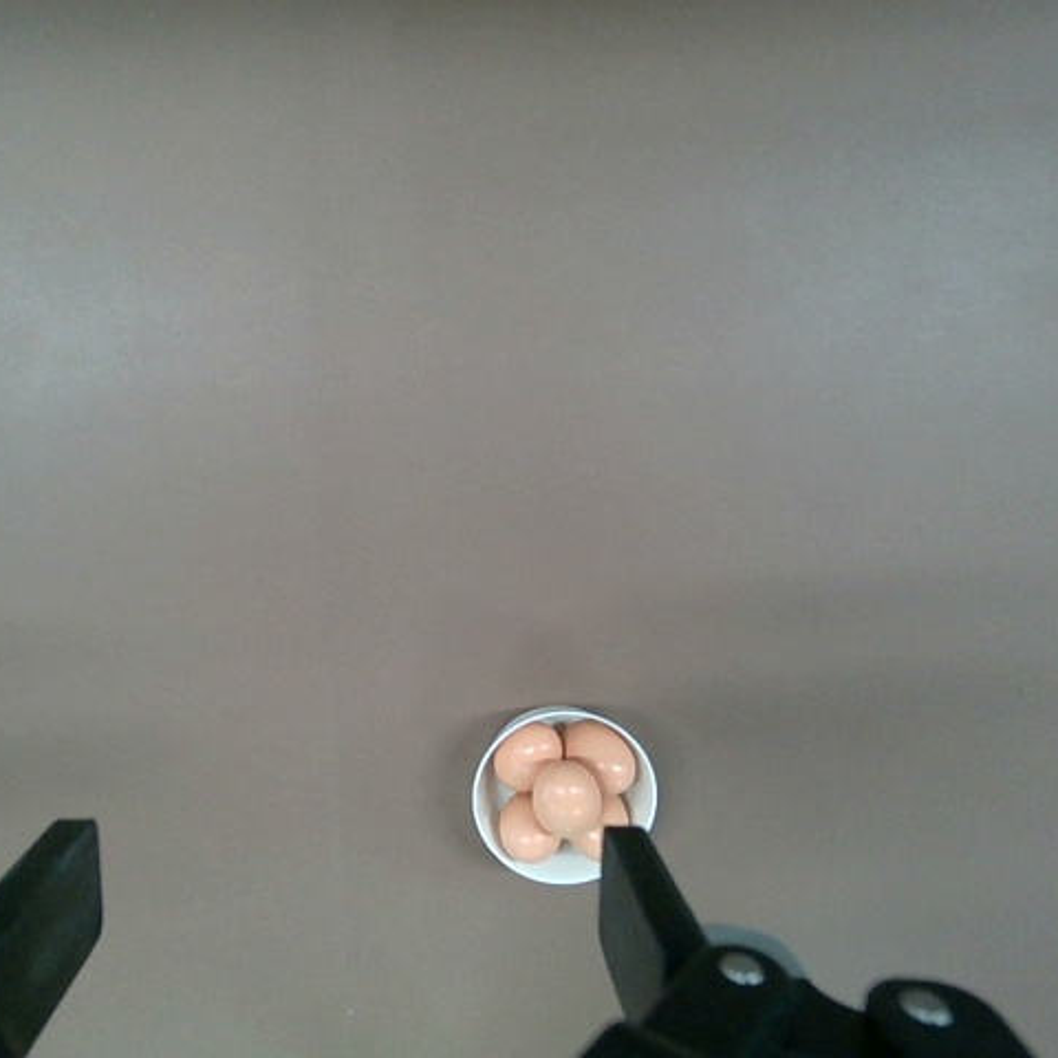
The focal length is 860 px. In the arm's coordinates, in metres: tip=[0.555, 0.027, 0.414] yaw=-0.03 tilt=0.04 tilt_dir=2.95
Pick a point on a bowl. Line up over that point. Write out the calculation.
Bowl: pixel (490, 821)
Spot straight below the gripper: (418, 554)
Offset right in the image ~ 0.046 m
Offset up in the image ~ -0.175 m
Image right, in the arm's axes = (cos(yaw), sin(yaw)) = (cos(-0.03), sin(-0.03)) = (1.000, -0.030)
Image up, in the arm's axes = (-sin(yaw), cos(yaw)) = (0.030, 1.000)
Move = offset right * image right + offset up * image up = 0.046 * (1.000, -0.030) + (-0.175) * (0.030, 1.000) = (0.041, -0.176) m
New position = tip + move = (0.555, 0.027) + (0.041, -0.176) = (0.596, -0.149) m
Length of the move = sqrt(0.041**2 + (-0.176)**2) = 0.181 m
Lined up before the move (within 0.02 m)? 0.181 >= 0.02, so no
